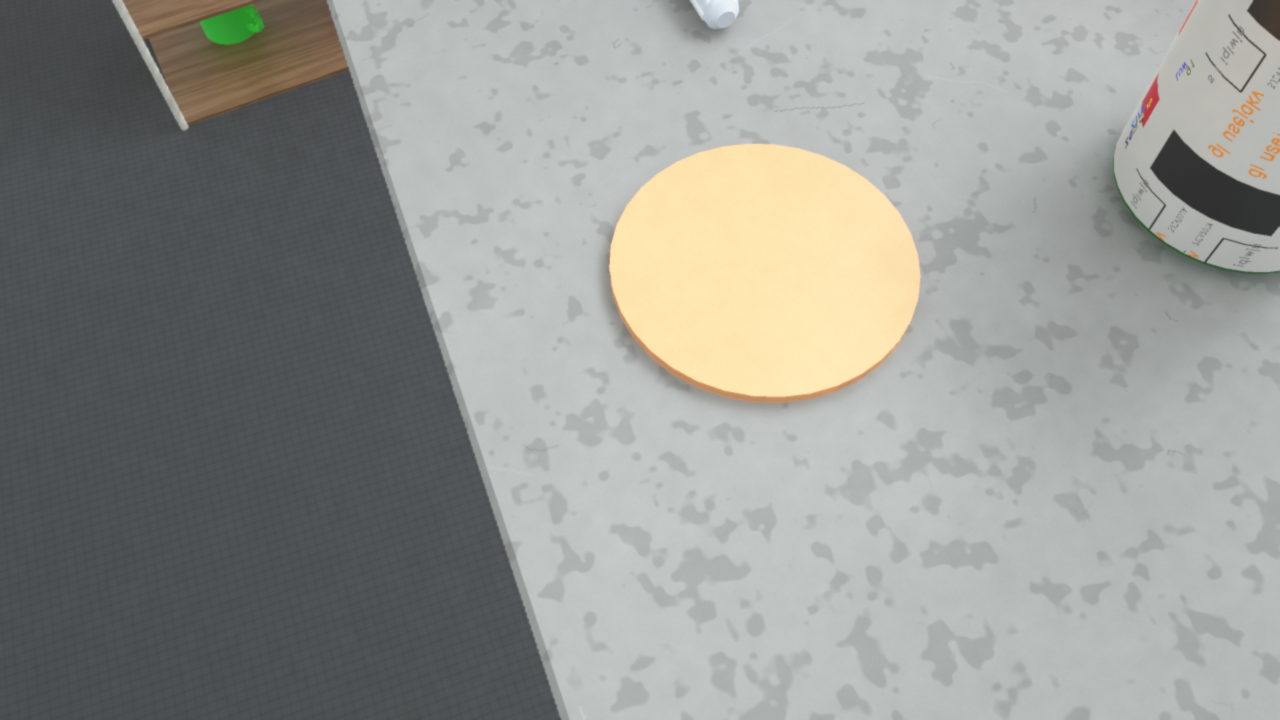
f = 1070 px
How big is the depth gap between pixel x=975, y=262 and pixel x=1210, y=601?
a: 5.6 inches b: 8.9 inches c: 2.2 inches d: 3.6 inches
c: 2.2 inches
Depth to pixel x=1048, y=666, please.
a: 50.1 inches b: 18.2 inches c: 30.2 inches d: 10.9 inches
d: 10.9 inches
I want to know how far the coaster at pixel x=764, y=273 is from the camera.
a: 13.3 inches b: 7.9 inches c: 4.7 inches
a: 13.3 inches
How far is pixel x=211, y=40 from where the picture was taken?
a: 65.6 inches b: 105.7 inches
a: 65.6 inches
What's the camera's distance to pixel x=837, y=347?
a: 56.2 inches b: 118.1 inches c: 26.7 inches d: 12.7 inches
d: 12.7 inches
